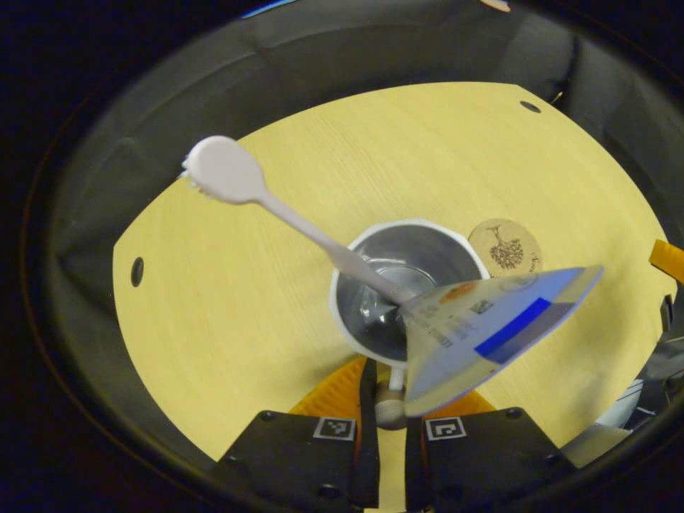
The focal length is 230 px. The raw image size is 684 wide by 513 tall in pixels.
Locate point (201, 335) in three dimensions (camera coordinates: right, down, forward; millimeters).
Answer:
(-211, 125, 266)

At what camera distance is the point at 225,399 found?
0.23 m

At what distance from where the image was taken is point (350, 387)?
10.2 centimetres

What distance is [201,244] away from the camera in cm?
31.4

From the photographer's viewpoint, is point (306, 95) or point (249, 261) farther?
point (306, 95)

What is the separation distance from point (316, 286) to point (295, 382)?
13.1 centimetres

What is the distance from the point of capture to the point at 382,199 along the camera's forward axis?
0.27 meters

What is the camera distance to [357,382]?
107 millimetres

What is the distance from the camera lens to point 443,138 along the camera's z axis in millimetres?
277

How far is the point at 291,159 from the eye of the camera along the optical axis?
324mm

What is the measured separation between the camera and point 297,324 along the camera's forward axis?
240 mm

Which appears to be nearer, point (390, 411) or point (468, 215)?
point (390, 411)

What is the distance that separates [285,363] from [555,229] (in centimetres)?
39.3

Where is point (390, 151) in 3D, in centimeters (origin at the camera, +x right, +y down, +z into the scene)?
(6.3, -17.3, 28.8)

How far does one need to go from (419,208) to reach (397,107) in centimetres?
25.8

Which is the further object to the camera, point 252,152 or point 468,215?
point 252,152

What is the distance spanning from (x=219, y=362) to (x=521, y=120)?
0.70 metres

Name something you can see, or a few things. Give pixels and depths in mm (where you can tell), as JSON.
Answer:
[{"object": "round cork coaster", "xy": [505, 247], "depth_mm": 208}, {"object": "white cup", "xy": [405, 279]}, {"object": "flat toothpaste tube", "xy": [492, 328]}, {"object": "white toothbrush", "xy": [264, 199]}, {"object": "light wooden counter", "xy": [250, 320], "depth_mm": 255}]
